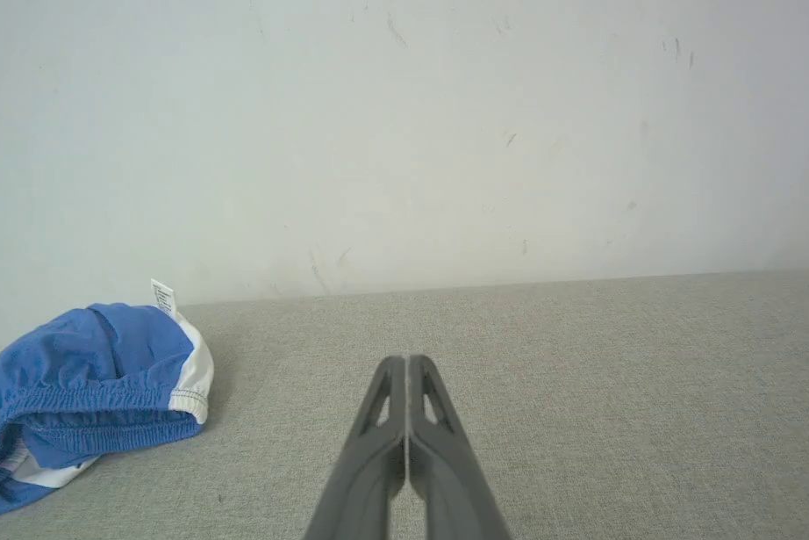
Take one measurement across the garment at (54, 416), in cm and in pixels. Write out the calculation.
True span ≈ 9.0 cm
Edges: (22, 337), (78, 473)
Apparent span = sqrt((78 - 22)^2 + (473 - 337)^2) = 147 px
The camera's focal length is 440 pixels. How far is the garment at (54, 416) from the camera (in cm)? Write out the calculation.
Depth = focal length * true span / apparent span = 440 * 9.0 / 147 = 26.9 cm
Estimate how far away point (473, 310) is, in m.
0.406
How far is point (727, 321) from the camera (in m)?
0.366
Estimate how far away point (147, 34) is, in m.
0.406
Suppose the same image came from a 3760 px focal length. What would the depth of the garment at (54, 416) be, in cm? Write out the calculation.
Depth = focal length * true span / apparent span = 3760 * 9.0 / 147 = 230.2 cm
